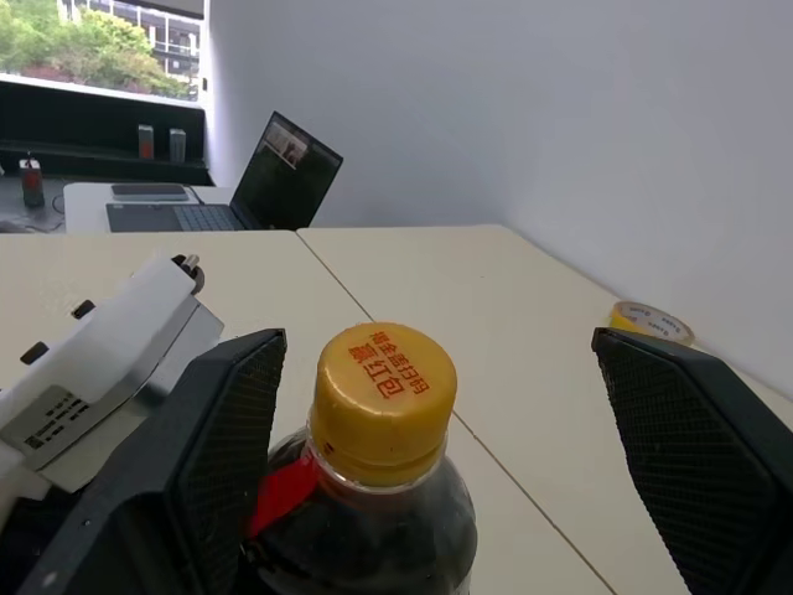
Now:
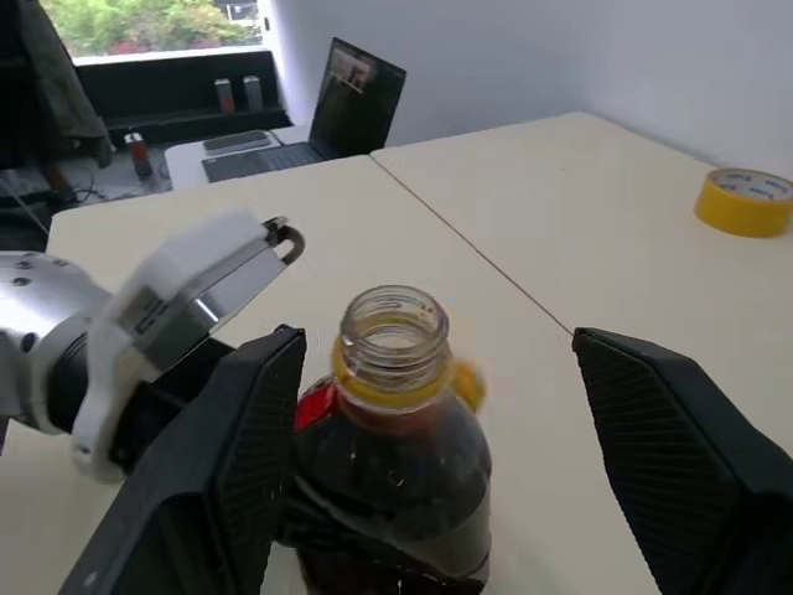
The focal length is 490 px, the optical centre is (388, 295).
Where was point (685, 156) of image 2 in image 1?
[592, 283]
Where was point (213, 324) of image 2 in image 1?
moved
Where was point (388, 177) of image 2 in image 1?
[313, 258]
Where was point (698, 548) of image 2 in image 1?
on the gripper
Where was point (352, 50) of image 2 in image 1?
[291, 127]
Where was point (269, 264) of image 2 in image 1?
moved
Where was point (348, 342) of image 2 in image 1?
moved
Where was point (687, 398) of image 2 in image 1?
on the gripper
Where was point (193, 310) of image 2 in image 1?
moved
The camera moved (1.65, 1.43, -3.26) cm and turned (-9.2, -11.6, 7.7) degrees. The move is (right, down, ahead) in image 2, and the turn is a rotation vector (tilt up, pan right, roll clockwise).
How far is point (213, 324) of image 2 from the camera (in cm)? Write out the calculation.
Same point in image 1: it moved, so can't triangulate
Depth ≈ 12.6 cm
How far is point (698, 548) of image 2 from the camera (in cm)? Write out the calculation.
Same point in image 1: it moves with the camera, so can't triangulate
Depth ≈ 6.4 cm
